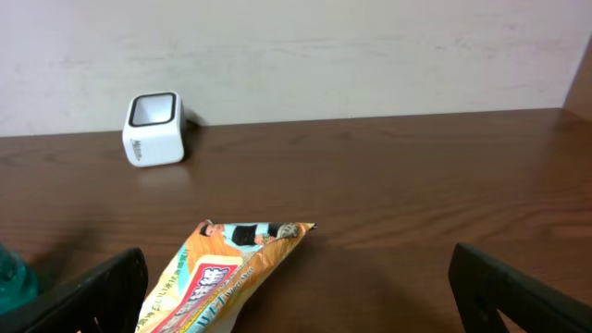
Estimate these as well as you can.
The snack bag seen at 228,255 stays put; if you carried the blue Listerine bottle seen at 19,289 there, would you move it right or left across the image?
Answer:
right
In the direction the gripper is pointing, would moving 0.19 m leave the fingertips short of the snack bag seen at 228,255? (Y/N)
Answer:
N
